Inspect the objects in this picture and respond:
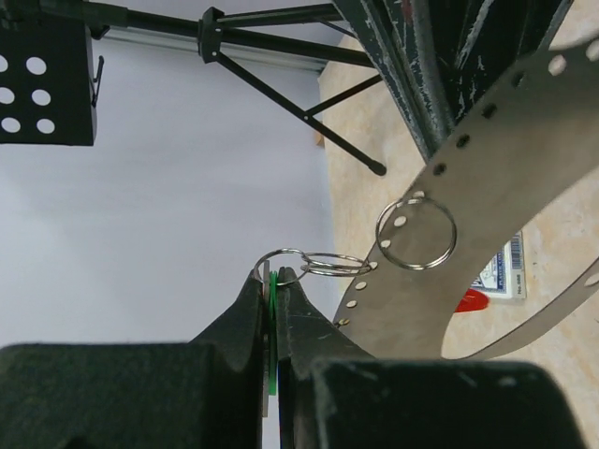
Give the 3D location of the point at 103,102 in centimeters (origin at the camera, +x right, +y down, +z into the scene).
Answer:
(-39.0, -24.3, 77.7)

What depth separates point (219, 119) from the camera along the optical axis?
85.7 cm

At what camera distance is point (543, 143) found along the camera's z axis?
12.4 cm

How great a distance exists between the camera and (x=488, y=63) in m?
0.12

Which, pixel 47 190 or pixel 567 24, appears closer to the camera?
pixel 567 24

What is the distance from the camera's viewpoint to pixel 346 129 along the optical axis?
0.78 metres

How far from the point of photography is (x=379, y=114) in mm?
665

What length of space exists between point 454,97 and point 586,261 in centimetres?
30.7

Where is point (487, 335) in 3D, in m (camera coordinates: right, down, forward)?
(0.196, 0.117, 0.435)

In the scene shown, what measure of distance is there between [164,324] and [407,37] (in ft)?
2.23

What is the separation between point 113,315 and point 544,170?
2.280 feet

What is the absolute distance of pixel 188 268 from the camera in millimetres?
737

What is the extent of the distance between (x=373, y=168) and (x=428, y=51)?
0.54 m

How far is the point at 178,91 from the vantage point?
2.764ft

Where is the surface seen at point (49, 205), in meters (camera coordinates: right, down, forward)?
(-0.447, -0.034, 0.690)

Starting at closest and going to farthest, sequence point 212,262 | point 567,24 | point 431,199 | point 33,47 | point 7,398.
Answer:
1. point 7,398
2. point 431,199
3. point 567,24
4. point 33,47
5. point 212,262

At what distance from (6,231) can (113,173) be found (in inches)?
8.07

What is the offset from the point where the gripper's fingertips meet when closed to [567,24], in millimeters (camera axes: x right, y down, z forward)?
(244, -195, 218)

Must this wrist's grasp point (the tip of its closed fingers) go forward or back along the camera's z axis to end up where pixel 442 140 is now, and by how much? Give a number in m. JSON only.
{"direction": "back", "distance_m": 0.031}

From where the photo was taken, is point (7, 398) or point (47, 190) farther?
point (47, 190)

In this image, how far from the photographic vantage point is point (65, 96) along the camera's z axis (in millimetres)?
531

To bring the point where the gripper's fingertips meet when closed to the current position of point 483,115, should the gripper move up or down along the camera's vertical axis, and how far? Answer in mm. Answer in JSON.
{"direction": "up", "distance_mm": 50}

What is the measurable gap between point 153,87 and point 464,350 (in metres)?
0.74

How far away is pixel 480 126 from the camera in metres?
0.12

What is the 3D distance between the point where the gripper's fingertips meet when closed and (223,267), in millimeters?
627

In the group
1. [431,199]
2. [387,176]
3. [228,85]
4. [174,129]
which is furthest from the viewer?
[228,85]

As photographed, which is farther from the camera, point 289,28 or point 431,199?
point 289,28
